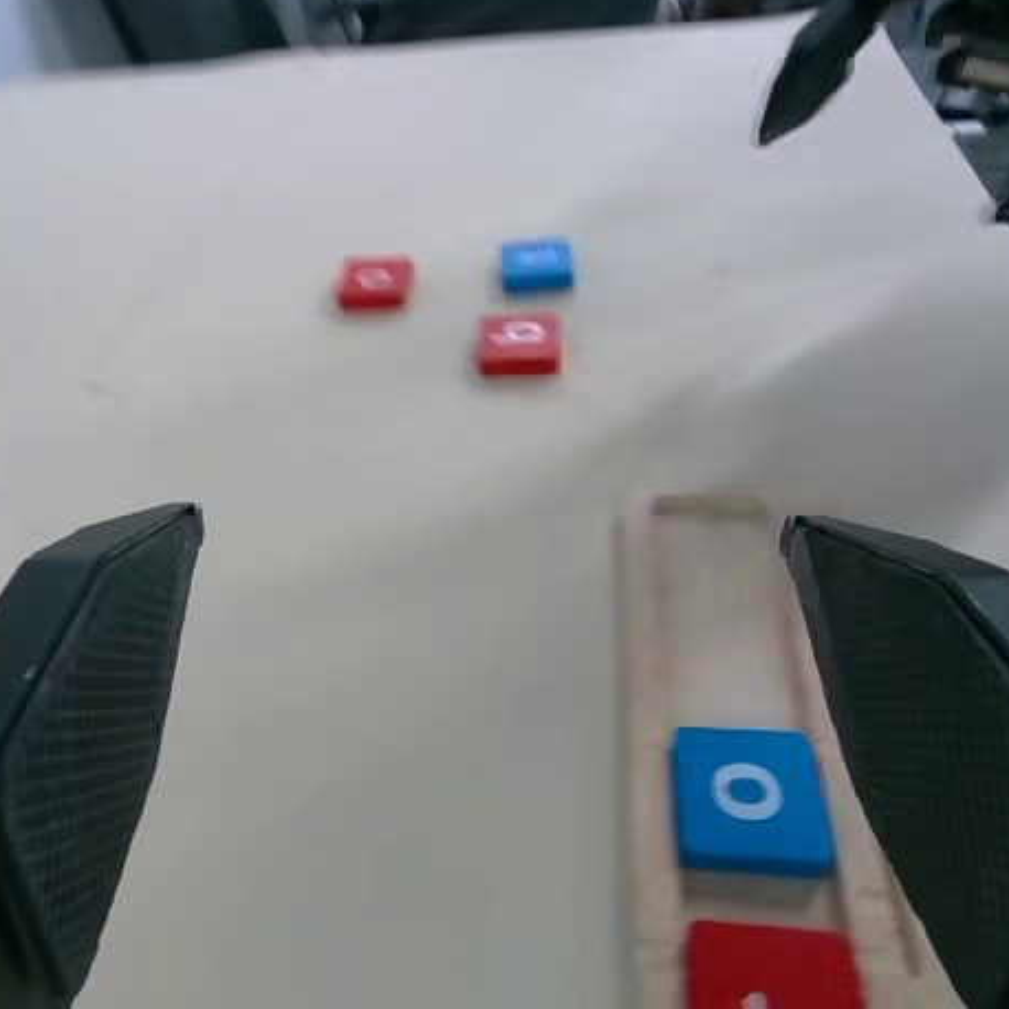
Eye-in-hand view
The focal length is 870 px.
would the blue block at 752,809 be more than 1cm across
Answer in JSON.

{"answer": true}

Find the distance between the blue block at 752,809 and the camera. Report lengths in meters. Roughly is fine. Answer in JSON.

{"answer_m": 0.19}

